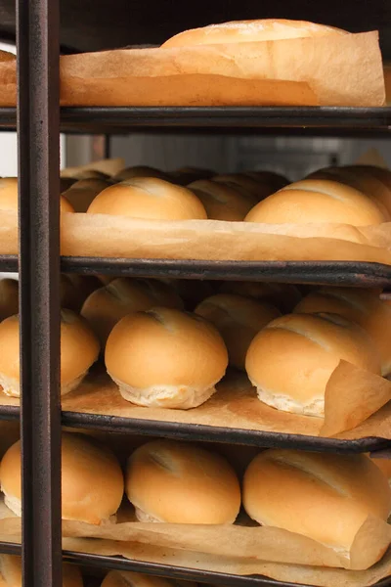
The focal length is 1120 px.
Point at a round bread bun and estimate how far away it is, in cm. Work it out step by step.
Location: (249, 32)
Edge pixels: (161, 46), (343, 30)
Span in the image = sqrt((343 - 161)**2 + (46 - 30)**2) = 183 px
True span ~ 13.0 cm
Distance from the camera = focal length * true span / span in the image = 1120 * 13.0 / 183 = 79.6 cm
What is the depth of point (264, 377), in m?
0.830
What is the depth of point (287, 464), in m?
0.864
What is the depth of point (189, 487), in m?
0.857
